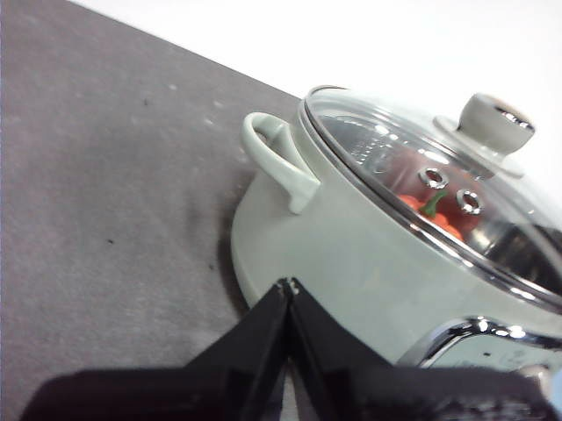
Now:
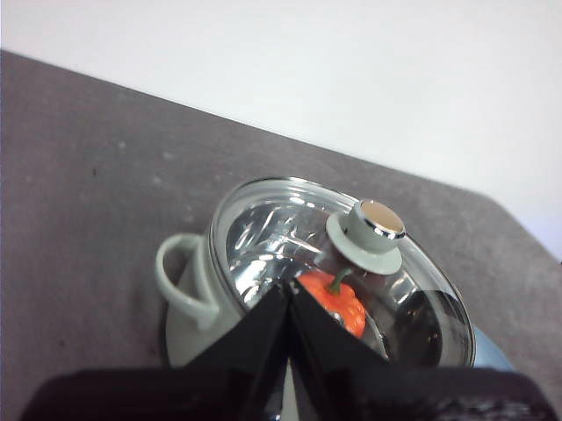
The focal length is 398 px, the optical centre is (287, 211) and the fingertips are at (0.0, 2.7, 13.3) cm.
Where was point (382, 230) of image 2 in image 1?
[514, 116]
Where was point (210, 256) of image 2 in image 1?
[306, 131]
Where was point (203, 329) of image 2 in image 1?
[296, 209]
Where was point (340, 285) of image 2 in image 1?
[435, 209]
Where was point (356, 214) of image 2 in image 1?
[480, 101]
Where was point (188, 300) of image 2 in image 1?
[283, 162]
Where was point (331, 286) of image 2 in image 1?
[425, 208]
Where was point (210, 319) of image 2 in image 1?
[307, 195]
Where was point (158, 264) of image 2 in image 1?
[246, 126]
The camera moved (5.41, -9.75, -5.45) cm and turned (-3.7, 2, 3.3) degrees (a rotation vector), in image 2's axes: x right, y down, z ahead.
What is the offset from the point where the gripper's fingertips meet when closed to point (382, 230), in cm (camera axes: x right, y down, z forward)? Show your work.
Match in image 1: (514, 116)
Lens distortion: small
With the camera's turn undone = (514, 116) rotated by (3.7, -2, -3.3) degrees = (493, 78)
Parallax in y = 78 - 230 = -152 px
Pixels from centre = 78 - 211 = -133 px
Depth = (focal length × move down - pixels from centre × move ahead) / parallax = (398 × (-9.75) - (-133) × (-5.45)) / (-152) = (-3880.5 - 724.85) / (-152) = -4605.35 / (-152) = 30.3 cm
Right of the camera = (x - centre x) × depth / focal length = (382 - 287) × 30.3 / 398 = 7.2 cm
Down from the camera = (y - centre y) × depth / focal length = (230 - 211) × 30.3 / 398 = 1.4 cm
From the fingertips = (right, down, depth) - fingertips = (7.2, 1.4, 30.3) - (0.0, 2.7, 13.3) = (7.2, -1.3, 17.0) cm
If I closed now, would that point be between the fingertips? no
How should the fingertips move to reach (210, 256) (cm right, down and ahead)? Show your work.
Match in image 1: (306, 131)
Lens distortion: small
With the camera's turn undone = (306, 131) rotated by (3.7, -2, -3.3) degrees = (287, 103)
Parallax in y = 103 - 256 = -153 px
Pixels from centre = 103 - 211 = -108 px
Depth = (focal length × move down - pixels from centre × move ahead) / parallax = (398 × (-9.75) - (-108) × (-5.45)) / (-153) = (-3880.5 - 588.6) / (-153) = -4469.1 / (-153) = 29.2 cm
Right of the camera = (x - centre x) × depth / focal length = (210 - 287) × 29.2 / 398 = -5.6 cm
Down from the camera = (y - centre y) × depth / focal length = (256 - 211) × 29.2 / 398 = 3.3 cm
From the fingertips = (right, down, depth) - fingertips = (-5.6, 3.3, 29.2) - (0.0, 2.7, 13.3) = (-5.6, 0.6, 15.9) cm
If I closed now, would that point be between the fingertips? no
